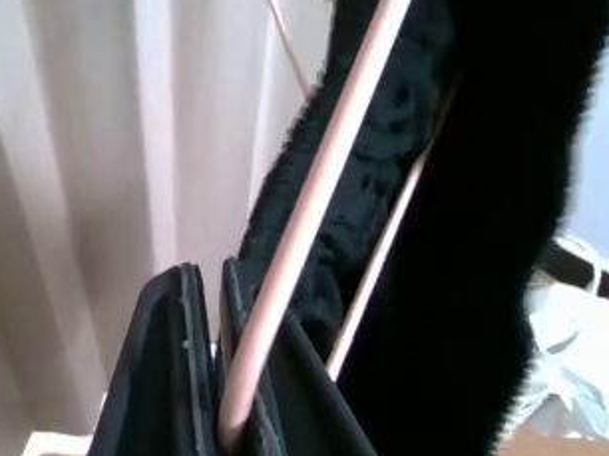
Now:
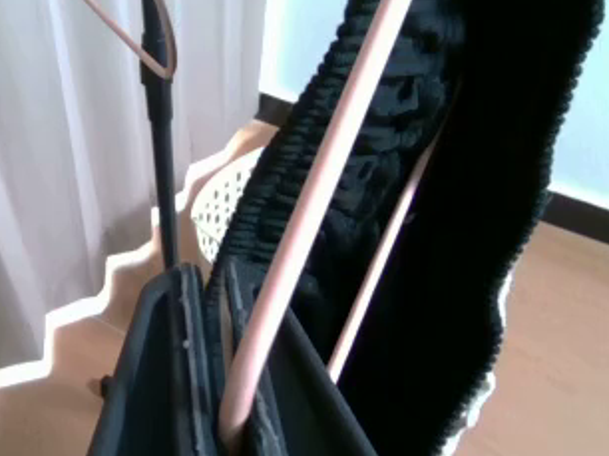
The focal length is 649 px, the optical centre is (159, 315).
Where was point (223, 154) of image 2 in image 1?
hidden
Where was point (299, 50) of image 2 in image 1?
hidden
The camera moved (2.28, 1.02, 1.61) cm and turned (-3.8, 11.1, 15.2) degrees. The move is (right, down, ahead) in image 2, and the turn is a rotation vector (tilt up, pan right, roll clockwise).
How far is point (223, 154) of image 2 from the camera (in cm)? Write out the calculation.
Match in image 1: hidden, so can't triangulate
Estimated depth: about 147.4 cm
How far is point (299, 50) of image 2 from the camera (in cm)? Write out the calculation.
Match in image 1: hidden, so can't triangulate
Estimated depth: about 135.7 cm
